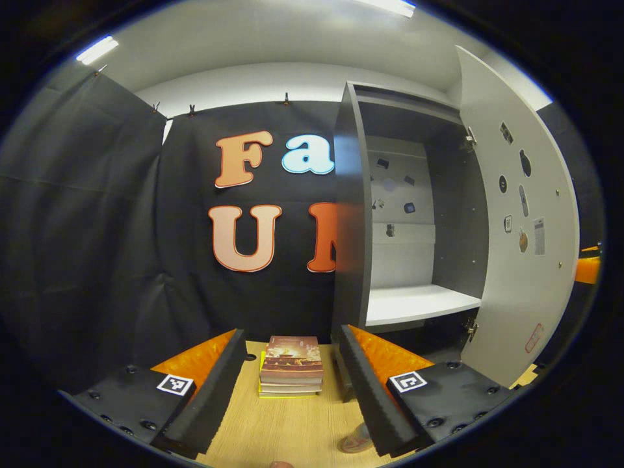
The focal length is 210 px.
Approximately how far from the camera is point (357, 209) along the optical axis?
0.421 metres

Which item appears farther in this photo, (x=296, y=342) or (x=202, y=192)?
(x=202, y=192)

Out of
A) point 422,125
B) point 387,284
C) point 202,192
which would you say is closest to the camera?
point 422,125

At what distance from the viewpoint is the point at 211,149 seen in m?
0.837

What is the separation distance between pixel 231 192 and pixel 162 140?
55.7 cm

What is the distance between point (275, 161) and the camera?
0.849 m

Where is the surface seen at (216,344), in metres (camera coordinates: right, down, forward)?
(-0.061, 0.083, 0.108)

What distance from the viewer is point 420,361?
0.264ft

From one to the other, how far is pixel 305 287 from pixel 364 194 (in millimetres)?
566

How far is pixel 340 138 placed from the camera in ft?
1.861

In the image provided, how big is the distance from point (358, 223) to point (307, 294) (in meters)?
0.511

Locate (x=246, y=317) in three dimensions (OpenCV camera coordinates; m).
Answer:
(-0.279, 0.415, 0.805)

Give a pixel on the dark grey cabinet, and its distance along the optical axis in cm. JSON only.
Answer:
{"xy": [394, 214], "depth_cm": 67.5}

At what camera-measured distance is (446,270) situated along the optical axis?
1.929 feet

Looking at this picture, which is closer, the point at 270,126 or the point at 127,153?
the point at 127,153

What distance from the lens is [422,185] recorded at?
2.249ft

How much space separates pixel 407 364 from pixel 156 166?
3.737 feet

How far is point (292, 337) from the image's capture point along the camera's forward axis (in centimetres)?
65.4
